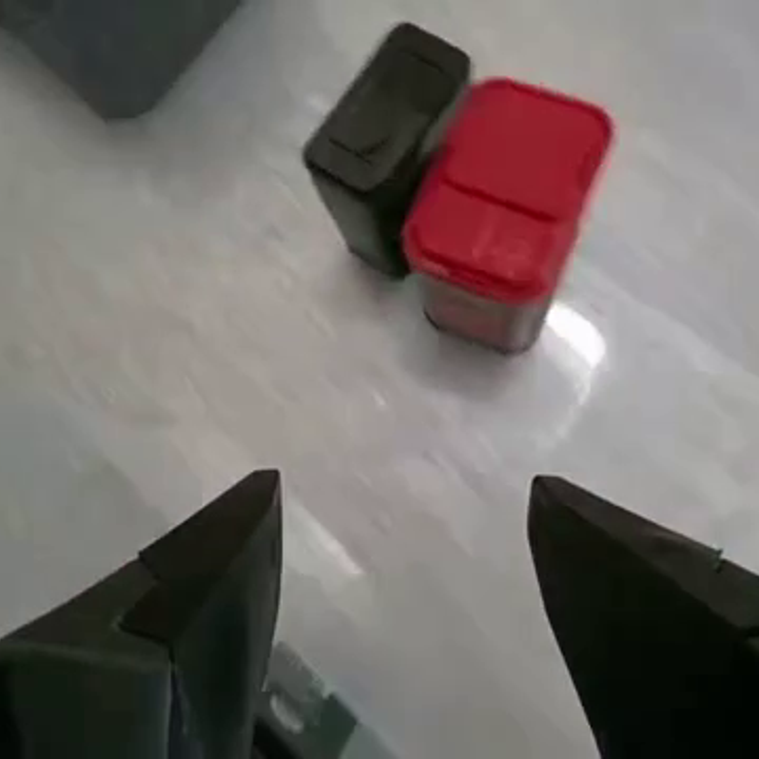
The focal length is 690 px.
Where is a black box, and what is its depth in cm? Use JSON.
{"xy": [380, 131], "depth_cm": 21.5}
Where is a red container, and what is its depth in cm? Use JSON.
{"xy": [511, 201], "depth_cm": 20.4}
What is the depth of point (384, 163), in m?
0.214
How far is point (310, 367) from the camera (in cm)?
29.7
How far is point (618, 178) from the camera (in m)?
0.285
